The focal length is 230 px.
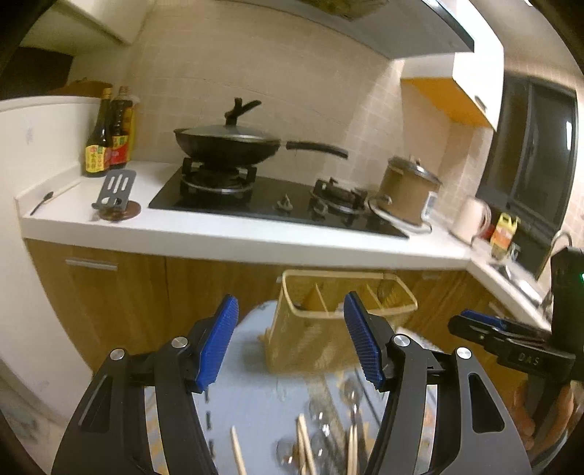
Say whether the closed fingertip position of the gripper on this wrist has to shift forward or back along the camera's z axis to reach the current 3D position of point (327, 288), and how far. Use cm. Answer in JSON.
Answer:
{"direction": "forward", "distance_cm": 17.0}

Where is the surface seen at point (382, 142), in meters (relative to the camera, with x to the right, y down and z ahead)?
(0.463, -0.508, 0.998)

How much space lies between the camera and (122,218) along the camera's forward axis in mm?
318

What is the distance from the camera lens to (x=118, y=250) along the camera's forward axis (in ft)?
1.069

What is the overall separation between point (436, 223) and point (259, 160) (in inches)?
42.44

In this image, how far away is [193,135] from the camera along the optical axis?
0.446m

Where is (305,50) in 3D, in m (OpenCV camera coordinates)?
(0.056, -0.798, 0.685)

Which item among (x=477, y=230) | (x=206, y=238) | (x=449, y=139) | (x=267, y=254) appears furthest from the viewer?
(x=449, y=139)

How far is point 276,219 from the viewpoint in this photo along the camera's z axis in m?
0.490

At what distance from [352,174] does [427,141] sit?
58.0 centimetres

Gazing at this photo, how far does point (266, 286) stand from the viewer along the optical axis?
1.541 feet

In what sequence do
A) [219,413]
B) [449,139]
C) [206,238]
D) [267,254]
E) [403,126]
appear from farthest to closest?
[449,139], [403,126], [267,254], [206,238], [219,413]

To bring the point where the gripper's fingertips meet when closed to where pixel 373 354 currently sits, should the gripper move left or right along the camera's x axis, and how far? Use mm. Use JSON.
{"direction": "right", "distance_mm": 31}

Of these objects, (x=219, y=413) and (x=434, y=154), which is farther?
(x=434, y=154)

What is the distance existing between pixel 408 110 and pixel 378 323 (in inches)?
50.07

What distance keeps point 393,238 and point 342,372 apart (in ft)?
1.387

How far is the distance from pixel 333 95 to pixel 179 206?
81.3cm

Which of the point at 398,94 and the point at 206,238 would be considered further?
the point at 398,94

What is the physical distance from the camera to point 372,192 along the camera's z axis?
3.677 feet

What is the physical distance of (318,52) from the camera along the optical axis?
699mm

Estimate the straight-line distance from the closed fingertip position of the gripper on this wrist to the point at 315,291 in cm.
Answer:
16.4

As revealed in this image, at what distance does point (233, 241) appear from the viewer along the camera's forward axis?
0.380m

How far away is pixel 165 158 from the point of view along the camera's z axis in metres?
0.757

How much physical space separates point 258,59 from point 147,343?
1042 mm

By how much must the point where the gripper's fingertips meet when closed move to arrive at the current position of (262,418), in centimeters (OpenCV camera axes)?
(-3.7, 19.1, 9.1)

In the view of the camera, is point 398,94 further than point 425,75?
Yes

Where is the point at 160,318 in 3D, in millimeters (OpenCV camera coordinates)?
(-308, 180, 442)
